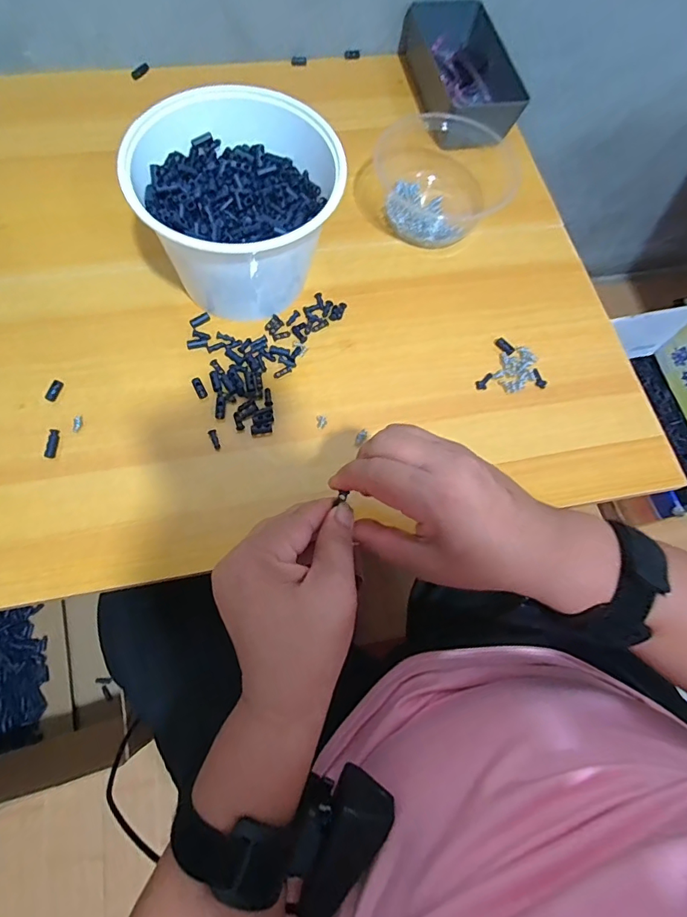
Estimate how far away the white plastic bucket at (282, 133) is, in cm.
40.6
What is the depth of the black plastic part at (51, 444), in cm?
38.1
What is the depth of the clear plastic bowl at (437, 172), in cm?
48.3
